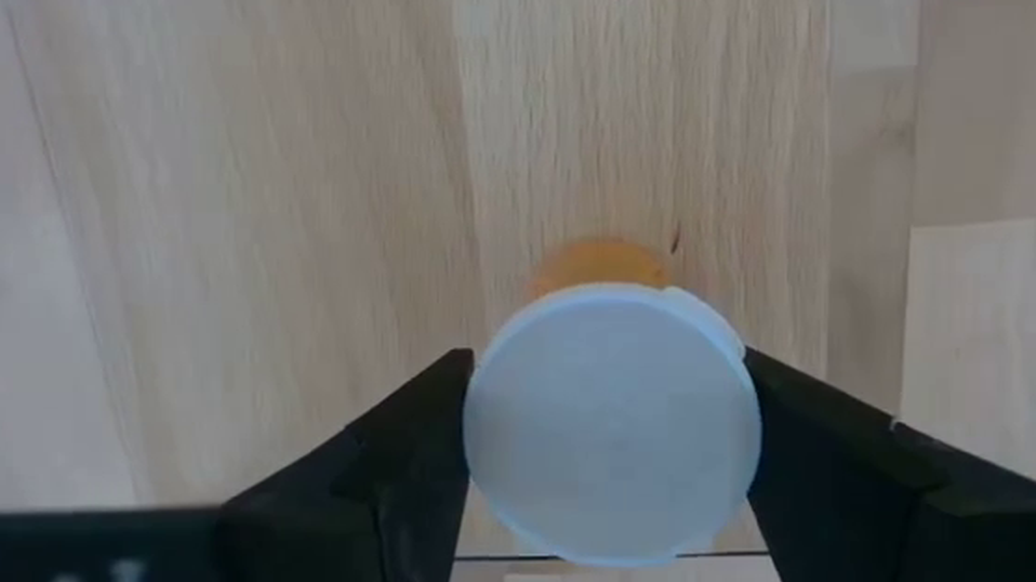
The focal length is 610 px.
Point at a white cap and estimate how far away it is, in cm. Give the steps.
Position in the image: (612, 417)
Edge pixels: (611, 285), (611, 566)
Span in pixels = 566 - 285 = 281 px
True span ≈ 4.4 cm
Distance from the camera = focal length × true span / span in pixels = 610 × 4.4 / 281 = 9.6 cm
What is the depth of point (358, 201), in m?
0.155
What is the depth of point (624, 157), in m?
0.148
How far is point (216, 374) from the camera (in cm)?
17.0
